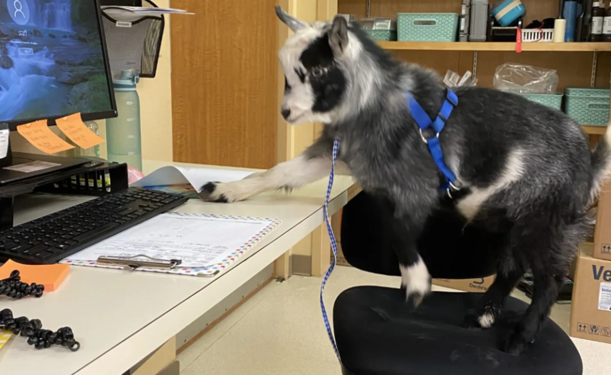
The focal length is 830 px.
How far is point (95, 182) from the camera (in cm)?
156.6
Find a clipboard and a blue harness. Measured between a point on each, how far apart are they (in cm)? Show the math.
Clipboard: at (171, 239), depth ~ 131.8 cm
Blue harness: at (437, 129), depth ~ 146.3 cm
Difference across the image ~ 47.9 cm
Depth difference = 146.3 - 131.8 = 14.5 cm
Distance = sqrt(difference across the image**2 + depth difference**2) = sqrt(47.9**2 + 14.5**2) = 50.0 cm
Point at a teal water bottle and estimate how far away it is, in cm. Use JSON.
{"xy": [125, 123], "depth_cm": 185.6}
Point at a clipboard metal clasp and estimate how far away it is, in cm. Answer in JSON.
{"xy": [138, 262], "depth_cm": 120.9}
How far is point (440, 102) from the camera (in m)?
1.494
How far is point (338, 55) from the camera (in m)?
1.402
